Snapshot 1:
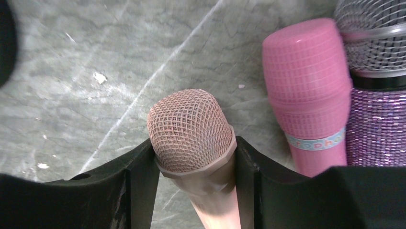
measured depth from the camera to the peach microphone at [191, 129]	0.110 meters
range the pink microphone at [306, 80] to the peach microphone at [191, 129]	0.064 meters
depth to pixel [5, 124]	0.154 meters
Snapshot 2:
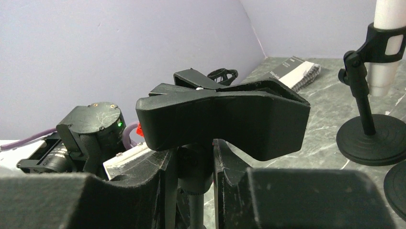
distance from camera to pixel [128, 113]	0.698 meters
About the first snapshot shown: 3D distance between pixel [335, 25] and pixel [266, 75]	0.041 meters
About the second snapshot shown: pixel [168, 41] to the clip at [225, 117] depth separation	0.601 meters
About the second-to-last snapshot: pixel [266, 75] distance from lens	0.120 meters
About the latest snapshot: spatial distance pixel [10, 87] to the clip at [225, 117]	0.704 meters
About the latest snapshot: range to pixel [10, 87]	0.552 meters
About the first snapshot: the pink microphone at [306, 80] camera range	0.104 meters
